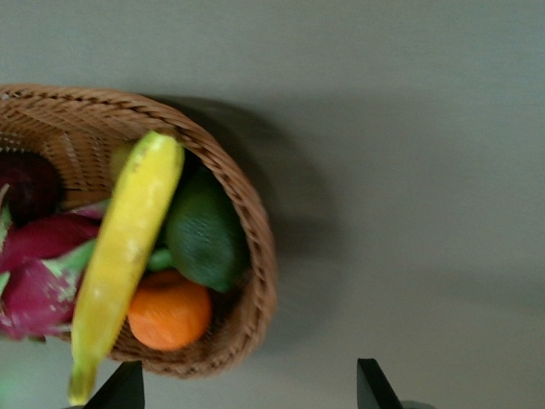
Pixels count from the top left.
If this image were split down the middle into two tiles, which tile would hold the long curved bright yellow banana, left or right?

left

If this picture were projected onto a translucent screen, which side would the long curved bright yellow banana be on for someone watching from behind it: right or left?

right

